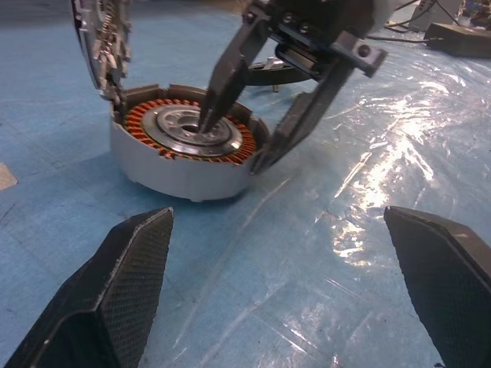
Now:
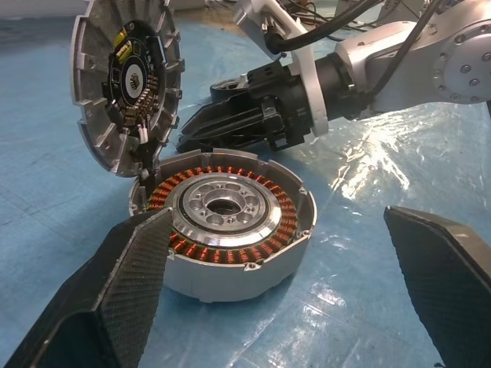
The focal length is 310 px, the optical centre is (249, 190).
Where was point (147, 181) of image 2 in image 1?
moved
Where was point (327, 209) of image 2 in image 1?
[346, 189]
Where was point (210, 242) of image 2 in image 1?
moved
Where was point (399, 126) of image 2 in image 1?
[426, 121]
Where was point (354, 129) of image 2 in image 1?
[379, 119]
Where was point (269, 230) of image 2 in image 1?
moved
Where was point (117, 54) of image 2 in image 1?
moved
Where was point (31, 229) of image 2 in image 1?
[56, 180]
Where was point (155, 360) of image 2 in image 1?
[166, 307]
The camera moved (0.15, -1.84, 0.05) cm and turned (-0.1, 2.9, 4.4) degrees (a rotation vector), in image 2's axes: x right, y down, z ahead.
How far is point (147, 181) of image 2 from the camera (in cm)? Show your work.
In image 1: it moved, so can't triangulate
Depth by eye ~ 16.0 cm
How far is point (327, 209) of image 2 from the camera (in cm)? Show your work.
In image 1: (346, 189)
Lens distortion: small
Corrected for the turn = (346, 189) rotated by (0.1, -2.9, -4.4) degrees = (329, 182)
Parallax in y = 182 - 209 = -27 px
Pixels from centre = 182 - 190 = -8 px
Depth = (focal length * move down - pixels from centre * move ahead) / parallax = (310 * (-1.84) - (-8) * 0.05) / (-27) = (-570.4 - (-0.4)) / (-27) = -570 / (-27) = 21.1 cm
